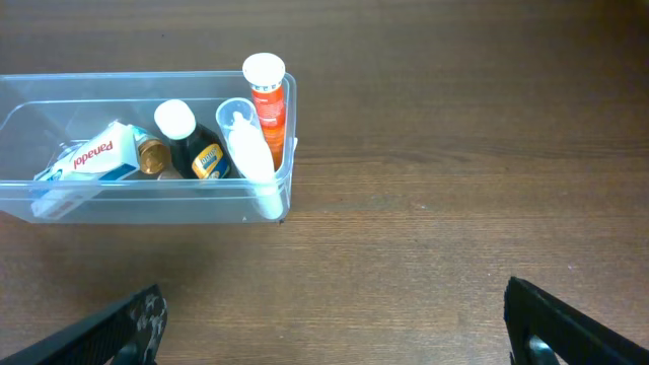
Q: How far past the fingertips, in the pointing direction, is the Panadol box at (92, 156)?
A: Approximately 23.5 cm.
Q: distance camera the orange bottle at (269, 101)
A: Approximately 28.9 cm.
Q: How far ahead of the fingertips, along the approach axis, is the black bottle at (194, 147)?
A: Approximately 22.5 cm.
Q: Tell me whether the hand should shift up or down, as the wrist camera sees it, to point at the orange bottle at (269, 101).
A: Up.
Q: How far ahead, along the approach direction, is the container at (20, 193) from the gripper fingers?
A: Approximately 18.7 cm.
